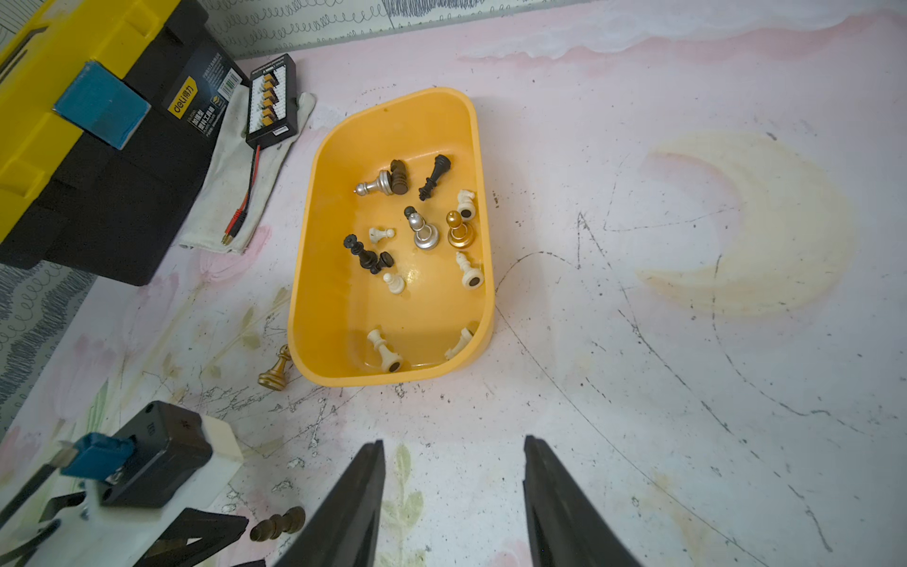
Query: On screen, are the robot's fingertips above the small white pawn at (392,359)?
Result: no
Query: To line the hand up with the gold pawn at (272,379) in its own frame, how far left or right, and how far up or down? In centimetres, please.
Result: left by 16.3 cm, down by 12.1 cm
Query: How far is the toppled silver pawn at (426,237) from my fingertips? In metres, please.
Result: ~0.220 m
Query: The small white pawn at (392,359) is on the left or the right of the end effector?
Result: left
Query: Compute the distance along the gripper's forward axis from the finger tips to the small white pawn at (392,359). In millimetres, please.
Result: ~146 mm
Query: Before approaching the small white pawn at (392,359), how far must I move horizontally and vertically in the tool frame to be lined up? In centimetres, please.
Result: left by 4.8 cm, down by 8.8 cm
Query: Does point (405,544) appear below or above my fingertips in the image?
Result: below
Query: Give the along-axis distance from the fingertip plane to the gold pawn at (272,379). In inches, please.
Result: ~6.2 in
